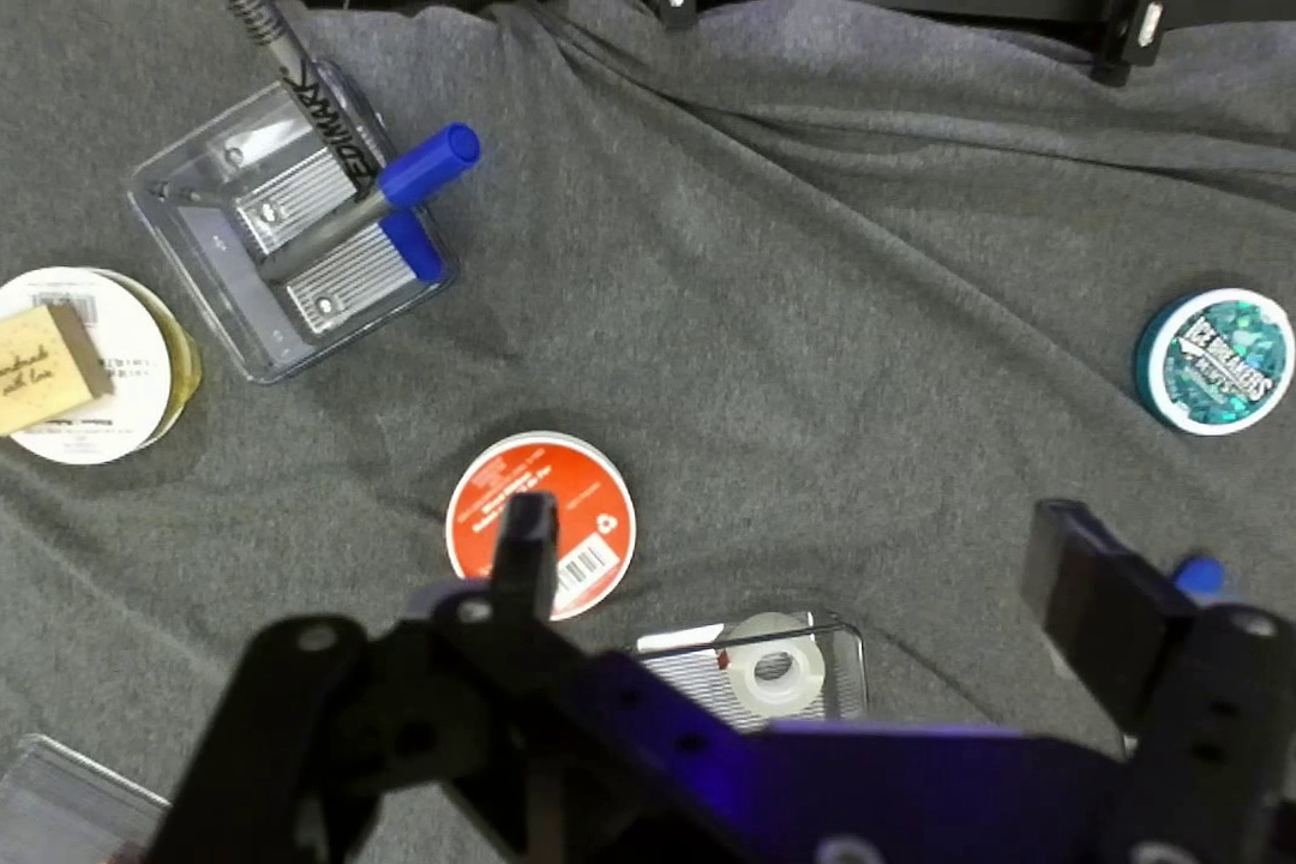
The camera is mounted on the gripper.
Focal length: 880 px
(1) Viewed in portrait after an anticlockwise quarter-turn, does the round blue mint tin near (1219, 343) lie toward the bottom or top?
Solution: top
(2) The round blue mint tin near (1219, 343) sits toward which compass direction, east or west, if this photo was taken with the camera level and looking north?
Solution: east
